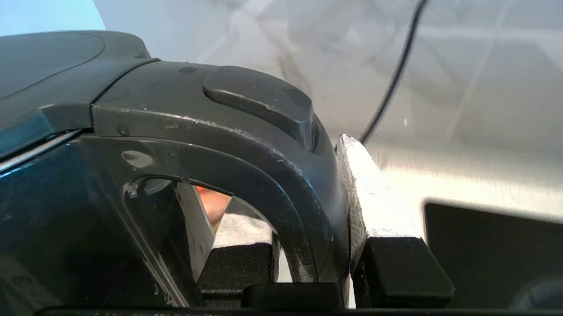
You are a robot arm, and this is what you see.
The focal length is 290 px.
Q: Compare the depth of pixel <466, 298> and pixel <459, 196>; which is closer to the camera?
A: Pixel <466, 298>.
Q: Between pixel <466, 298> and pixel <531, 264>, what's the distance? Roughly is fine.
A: 10cm.
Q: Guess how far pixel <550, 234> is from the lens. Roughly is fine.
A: 36cm.
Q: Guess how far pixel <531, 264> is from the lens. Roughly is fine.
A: 33cm.
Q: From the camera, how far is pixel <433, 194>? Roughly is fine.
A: 41cm.
